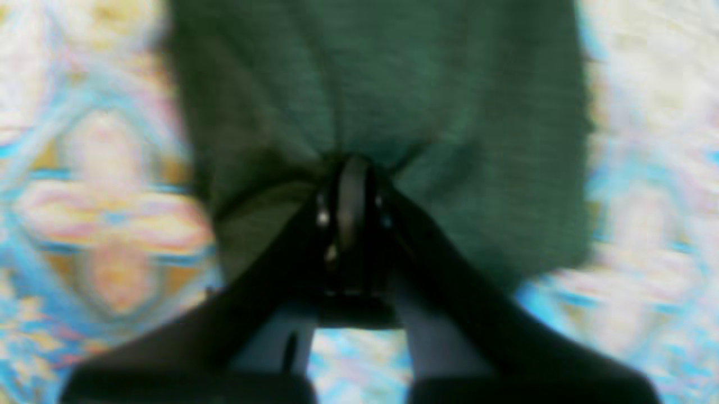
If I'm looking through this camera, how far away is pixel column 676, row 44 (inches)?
The camera is 5 inches from pixel column 676, row 44.
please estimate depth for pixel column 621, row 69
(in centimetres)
Close to 14 centimetres.
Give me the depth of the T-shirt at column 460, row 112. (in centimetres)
The depth is 13 centimetres.
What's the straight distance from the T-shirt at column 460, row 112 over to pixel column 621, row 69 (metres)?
Estimated: 0.08 metres.
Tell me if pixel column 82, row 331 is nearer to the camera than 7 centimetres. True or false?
false
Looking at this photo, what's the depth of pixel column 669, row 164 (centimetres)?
Approximately 15 centimetres.
